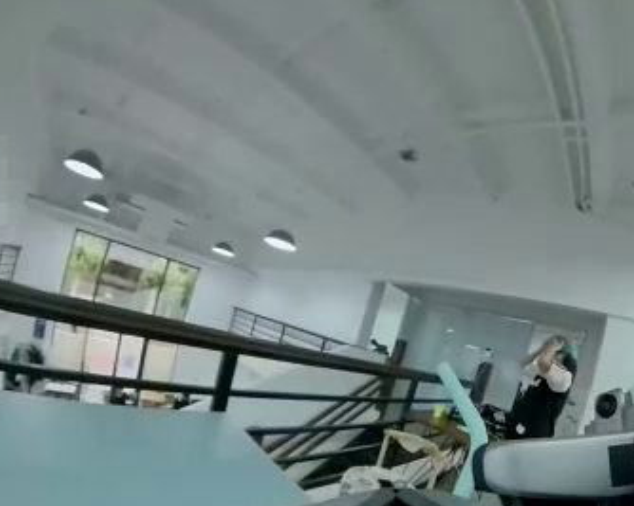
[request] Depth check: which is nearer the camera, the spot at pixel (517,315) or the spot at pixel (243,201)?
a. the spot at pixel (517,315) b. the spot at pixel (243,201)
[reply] a
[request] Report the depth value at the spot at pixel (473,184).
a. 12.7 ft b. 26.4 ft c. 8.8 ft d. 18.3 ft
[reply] a
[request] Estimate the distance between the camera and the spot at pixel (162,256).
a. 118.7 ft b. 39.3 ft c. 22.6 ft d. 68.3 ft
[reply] c
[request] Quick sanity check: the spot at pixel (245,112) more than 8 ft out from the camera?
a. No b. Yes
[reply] b
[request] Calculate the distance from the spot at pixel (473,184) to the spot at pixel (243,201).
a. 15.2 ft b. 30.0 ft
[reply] a
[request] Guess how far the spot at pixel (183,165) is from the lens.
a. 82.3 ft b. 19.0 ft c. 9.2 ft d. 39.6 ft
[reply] b
